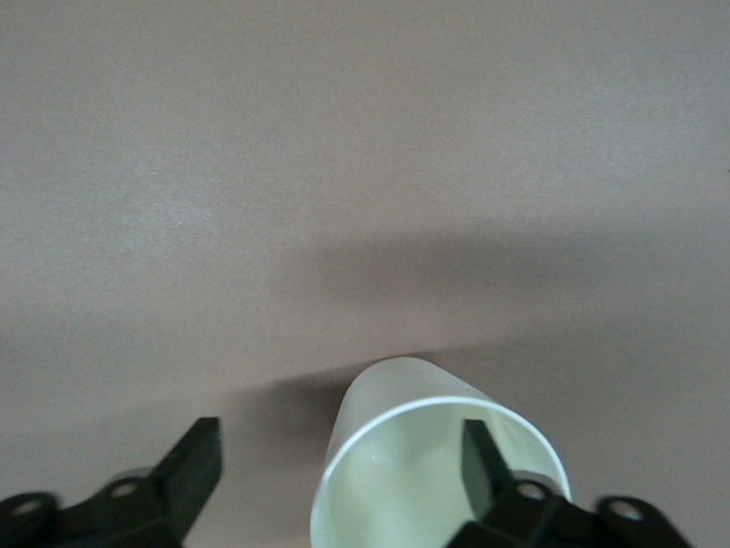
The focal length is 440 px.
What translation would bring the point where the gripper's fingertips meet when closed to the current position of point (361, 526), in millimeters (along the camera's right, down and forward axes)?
(7, 33, 5)

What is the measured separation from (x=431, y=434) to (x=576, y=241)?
0.377ft

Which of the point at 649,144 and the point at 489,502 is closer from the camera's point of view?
the point at 489,502

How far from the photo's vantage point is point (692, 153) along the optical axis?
0.690 feet

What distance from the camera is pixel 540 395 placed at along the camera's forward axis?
0.703ft

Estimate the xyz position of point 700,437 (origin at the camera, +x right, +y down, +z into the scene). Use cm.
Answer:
(16.9, 8.1, 22.3)

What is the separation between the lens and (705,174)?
0.694 ft

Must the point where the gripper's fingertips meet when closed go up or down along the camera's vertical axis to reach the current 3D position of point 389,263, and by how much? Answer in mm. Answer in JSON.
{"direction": "up", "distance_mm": 69}

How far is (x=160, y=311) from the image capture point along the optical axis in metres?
0.197

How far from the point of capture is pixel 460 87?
0.653ft

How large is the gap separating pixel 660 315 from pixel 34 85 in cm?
30.3

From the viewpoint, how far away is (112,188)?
7.52 inches

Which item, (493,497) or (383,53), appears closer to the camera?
(493,497)

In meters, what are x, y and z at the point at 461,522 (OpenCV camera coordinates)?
(0.037, 0.098, 0.177)

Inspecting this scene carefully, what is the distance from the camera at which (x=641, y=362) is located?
217 mm

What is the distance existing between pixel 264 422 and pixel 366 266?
8.7 cm

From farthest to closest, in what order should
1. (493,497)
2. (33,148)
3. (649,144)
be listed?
(649,144) → (33,148) → (493,497)

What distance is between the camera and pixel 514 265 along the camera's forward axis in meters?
0.208

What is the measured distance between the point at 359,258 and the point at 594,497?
0.169m

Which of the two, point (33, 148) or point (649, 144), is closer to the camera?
point (33, 148)

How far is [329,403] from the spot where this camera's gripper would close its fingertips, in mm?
43

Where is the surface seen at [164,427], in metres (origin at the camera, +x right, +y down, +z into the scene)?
(-0.094, 0.068, 0.202)

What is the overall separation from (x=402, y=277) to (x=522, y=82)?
10.5cm

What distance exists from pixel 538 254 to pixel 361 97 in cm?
10.9

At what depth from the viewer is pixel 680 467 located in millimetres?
224

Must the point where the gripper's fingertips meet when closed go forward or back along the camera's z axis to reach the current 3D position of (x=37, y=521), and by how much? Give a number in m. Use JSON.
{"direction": "back", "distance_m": 0.067}

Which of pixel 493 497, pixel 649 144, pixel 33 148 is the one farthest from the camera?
pixel 649 144
